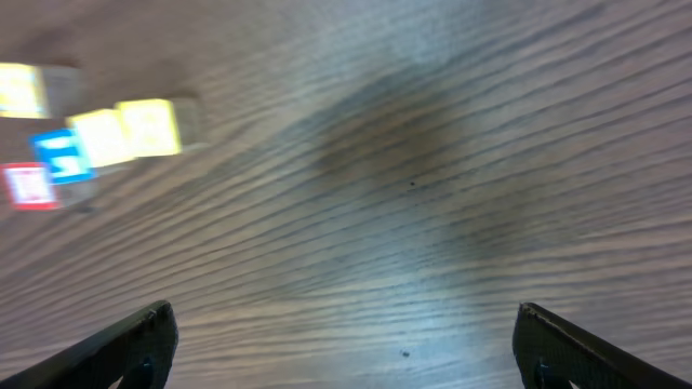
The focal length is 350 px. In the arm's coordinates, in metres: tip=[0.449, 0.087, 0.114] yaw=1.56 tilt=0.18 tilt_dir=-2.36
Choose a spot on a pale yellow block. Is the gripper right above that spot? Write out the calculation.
Pale yellow block: at (97, 125)
Going straight down, the gripper lands at: (370, 190)
Gap right in the picture ≈ -0.150 m
Gap up in the picture ≈ 0.039 m
Picture right, in the arm's axes = (cos(yaw), sin(yaw)) = (cos(1.56), sin(1.56)) = (0.011, 1.000)
Picture up, in the arm's axes = (-sin(yaw), cos(yaw)) = (-1.000, 0.011)
Move = gap right * picture right + gap up * picture up = -0.150 * (0.011, 1.000) + 0.039 * (-1.000, 0.011) = (-0.041, -0.150) m
Goal = tip + move = (0.449, 0.087) + (-0.041, -0.150) = (0.408, -0.063) m
Length of the move = sqrt((-0.041)^2 + (-0.150)^2) = 0.156 m
Lined up (within 0.02 m)? 0.156 >= 0.02, so no
